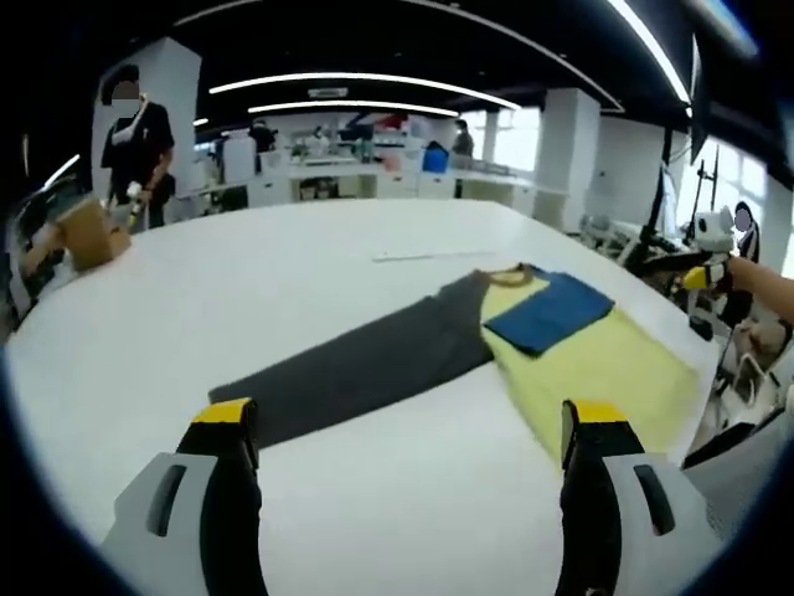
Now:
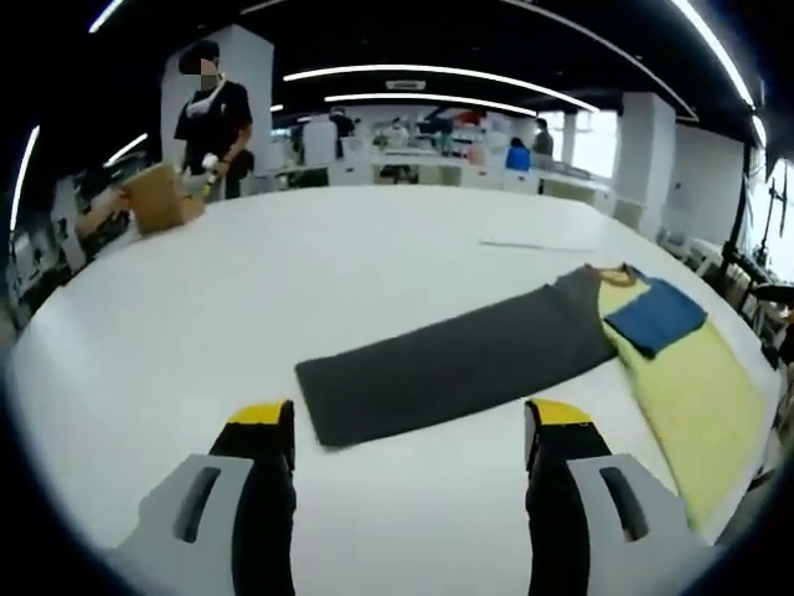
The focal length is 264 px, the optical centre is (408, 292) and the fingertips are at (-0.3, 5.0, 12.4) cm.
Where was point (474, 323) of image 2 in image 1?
[355, 339]
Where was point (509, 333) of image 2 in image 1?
[383, 347]
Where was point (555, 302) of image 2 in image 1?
[434, 313]
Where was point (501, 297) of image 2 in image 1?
[386, 311]
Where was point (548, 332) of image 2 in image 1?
[422, 343]
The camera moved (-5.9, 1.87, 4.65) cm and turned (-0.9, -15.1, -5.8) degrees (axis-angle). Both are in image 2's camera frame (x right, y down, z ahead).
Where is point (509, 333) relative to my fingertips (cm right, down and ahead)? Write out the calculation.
Same point in image 1: (383, 347)
Lens distortion: too large to triangulate
Depth by eye: about 25.7 cm
Right of the camera: about 10.4 cm
Down from the camera: about 4.2 cm
Offset = (right, down, depth) - fingertips = (10.4, 4.2, 25.7) - (-0.3, 5.0, 12.4) = (10.7, -0.8, 13.3) cm
Between the fingers? no
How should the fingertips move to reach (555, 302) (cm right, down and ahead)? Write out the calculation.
Same point in image 1: (434, 313)
Lens distortion: too large to triangulate
Depth by eye: about 30.4 cm
Right of the camera: about 19.0 cm
Down from the camera: about 1.3 cm
Offset = (right, down, depth) - fingertips = (19.0, 1.3, 30.4) - (-0.3, 5.0, 12.4) = (19.3, -3.7, 18.0) cm
Between the fingers? no
